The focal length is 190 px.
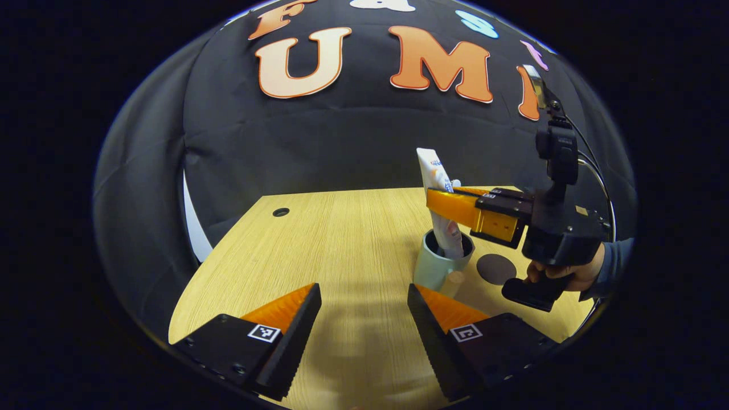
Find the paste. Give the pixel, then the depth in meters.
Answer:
(429, 168), 0.196 meters

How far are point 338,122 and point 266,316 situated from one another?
0.570 metres

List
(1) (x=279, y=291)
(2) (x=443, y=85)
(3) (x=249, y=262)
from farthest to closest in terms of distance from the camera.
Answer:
(2) (x=443, y=85), (3) (x=249, y=262), (1) (x=279, y=291)

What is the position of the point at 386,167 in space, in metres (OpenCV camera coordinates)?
(0.081, -0.168, 0.621)

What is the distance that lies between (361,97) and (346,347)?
2.175 feet

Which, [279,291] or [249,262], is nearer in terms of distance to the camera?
[279,291]

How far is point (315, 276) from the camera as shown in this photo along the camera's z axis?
32.1cm

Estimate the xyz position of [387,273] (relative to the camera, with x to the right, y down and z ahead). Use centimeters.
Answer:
(4.5, 13.8, 32.7)

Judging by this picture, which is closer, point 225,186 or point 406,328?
point 406,328

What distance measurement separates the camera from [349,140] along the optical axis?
1.792 feet

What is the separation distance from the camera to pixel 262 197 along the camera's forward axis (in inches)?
25.34

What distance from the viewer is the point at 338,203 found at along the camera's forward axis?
0.596 metres

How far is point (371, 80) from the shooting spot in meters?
0.415

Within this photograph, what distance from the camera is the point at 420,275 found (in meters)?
0.268

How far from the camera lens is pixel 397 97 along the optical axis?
457 millimetres

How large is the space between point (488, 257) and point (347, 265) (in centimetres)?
31.8

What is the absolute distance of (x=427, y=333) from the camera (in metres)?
0.082

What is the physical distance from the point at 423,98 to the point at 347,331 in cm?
69.2

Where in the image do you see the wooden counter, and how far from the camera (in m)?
(342,245), 0.411 m

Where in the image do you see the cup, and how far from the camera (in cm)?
[441, 264], 22.5 cm

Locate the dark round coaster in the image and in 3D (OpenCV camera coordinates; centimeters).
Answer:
(496,269), at (28.4, 14.6, 29.5)
